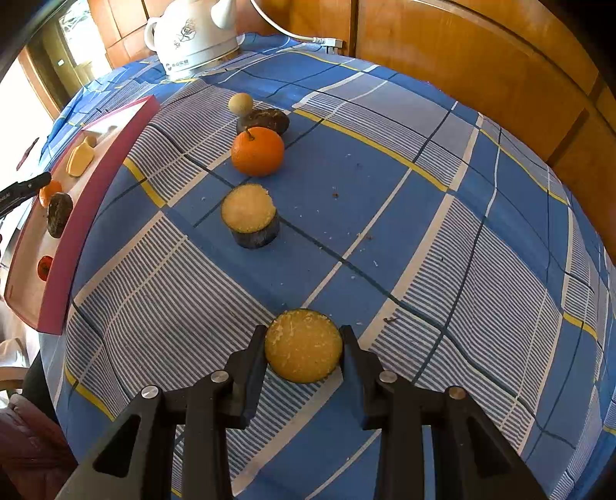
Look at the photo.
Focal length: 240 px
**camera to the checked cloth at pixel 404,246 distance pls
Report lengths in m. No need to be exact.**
about 0.15 meters

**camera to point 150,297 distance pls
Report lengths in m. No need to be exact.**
about 0.13 meters

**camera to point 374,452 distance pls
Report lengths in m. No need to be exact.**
about 0.10 meters

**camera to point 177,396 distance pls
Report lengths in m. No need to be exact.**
about 0.07 meters

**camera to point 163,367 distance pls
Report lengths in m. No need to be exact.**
about 0.12 meters

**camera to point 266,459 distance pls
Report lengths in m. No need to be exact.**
about 0.10 meters

